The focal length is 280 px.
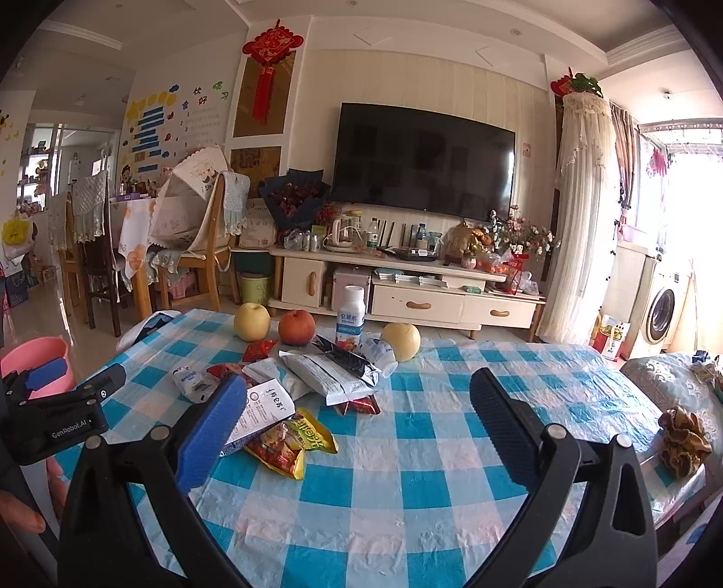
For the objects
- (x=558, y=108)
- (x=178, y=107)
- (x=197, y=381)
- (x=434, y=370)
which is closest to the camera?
(x=197, y=381)

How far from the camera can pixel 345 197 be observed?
175.9 centimetres

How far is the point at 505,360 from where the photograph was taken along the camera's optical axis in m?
0.56

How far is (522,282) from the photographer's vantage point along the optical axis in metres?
1.57

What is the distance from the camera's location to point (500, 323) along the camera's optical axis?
5.428ft

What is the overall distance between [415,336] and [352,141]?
1.57 meters

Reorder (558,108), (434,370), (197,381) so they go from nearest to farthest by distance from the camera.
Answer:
(197,381)
(434,370)
(558,108)

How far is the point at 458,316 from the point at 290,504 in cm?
159.1

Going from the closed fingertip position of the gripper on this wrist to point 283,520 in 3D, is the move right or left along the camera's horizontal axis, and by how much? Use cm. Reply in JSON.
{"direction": "left", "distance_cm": 7.7}

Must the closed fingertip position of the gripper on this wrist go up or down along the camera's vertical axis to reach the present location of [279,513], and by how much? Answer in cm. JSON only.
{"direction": "down", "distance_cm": 18.9}

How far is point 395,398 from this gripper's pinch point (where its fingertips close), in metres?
0.33

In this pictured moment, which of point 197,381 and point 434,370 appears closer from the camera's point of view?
point 197,381

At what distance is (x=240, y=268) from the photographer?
5.805 ft

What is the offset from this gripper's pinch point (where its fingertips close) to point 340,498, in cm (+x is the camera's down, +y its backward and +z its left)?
(18.5, -11.4, 2.0)

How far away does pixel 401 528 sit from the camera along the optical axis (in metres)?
0.21

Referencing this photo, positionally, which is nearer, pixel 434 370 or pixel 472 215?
pixel 434 370

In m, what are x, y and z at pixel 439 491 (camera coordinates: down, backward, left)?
(0.229, -0.254, -0.096)

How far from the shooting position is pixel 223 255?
5.423 feet

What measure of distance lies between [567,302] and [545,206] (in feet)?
2.50

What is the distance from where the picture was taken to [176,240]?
1.43 metres

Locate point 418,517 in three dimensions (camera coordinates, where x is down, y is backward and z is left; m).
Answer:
(0.237, -0.221, -0.065)

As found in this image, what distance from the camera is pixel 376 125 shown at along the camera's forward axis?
159.2cm

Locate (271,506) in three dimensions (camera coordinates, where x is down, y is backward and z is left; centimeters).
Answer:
(22.3, -21.9, 9.1)

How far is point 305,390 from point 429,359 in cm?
28.5

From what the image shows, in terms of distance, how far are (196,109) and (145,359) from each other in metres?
2.30

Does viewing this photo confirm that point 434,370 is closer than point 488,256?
Yes

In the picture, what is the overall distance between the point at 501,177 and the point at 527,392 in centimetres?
169.7
